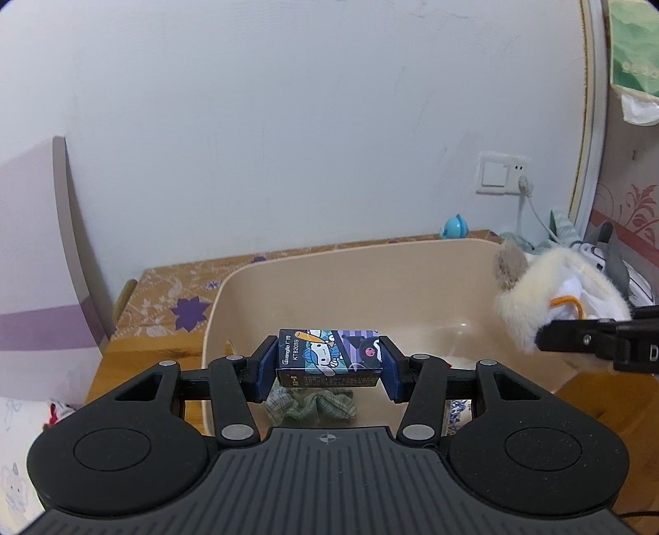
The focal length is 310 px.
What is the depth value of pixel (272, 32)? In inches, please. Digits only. 14.5
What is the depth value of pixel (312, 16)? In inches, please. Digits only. 14.4
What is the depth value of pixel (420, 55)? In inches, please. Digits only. 16.9
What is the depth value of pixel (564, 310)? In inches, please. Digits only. 5.2
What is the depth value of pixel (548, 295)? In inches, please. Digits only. 5.3
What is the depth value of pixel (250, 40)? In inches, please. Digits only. 14.5
